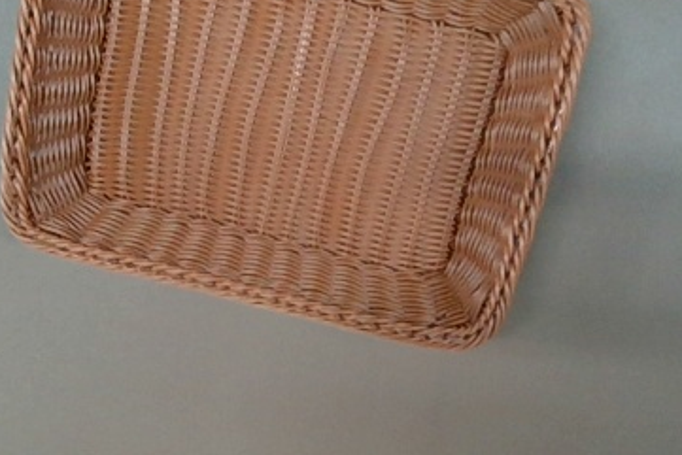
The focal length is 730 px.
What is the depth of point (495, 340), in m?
0.55
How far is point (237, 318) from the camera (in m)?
0.56
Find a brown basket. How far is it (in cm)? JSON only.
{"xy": [288, 108], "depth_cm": 51.4}
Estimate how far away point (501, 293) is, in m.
0.48
